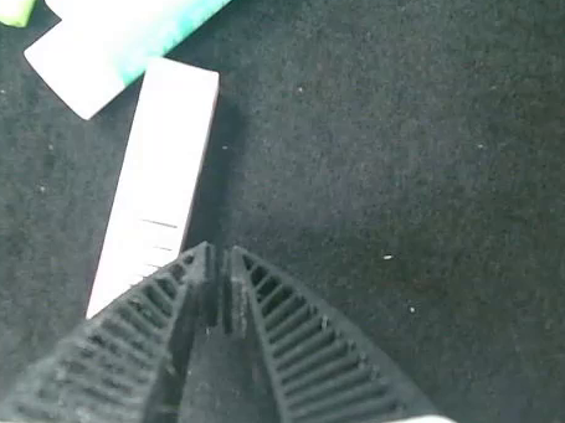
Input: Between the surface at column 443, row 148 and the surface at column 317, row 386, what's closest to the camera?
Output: the surface at column 317, row 386
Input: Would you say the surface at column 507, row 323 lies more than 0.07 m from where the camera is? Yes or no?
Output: yes
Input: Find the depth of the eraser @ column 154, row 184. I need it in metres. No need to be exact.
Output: 0.12 m
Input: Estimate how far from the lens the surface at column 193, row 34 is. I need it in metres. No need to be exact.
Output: 0.14 m
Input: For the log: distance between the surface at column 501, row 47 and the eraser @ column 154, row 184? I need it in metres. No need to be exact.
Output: 0.09 m
